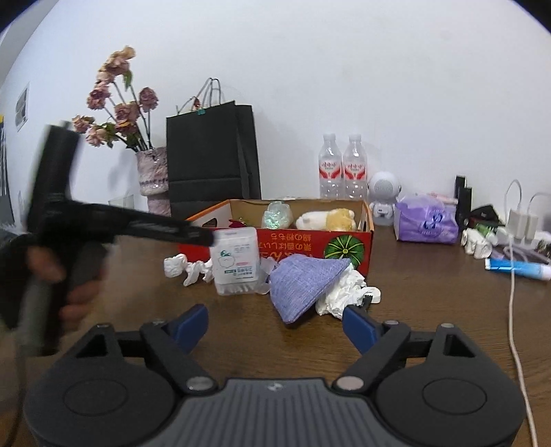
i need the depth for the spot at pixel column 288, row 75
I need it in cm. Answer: 60 centimetres
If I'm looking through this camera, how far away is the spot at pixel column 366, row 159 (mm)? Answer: 589 millimetres
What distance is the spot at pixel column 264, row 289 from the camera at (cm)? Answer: 34 centimetres
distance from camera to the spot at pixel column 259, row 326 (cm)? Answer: 28 centimetres
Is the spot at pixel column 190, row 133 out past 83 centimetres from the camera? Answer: no
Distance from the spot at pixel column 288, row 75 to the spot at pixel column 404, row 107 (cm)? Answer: 33 centimetres
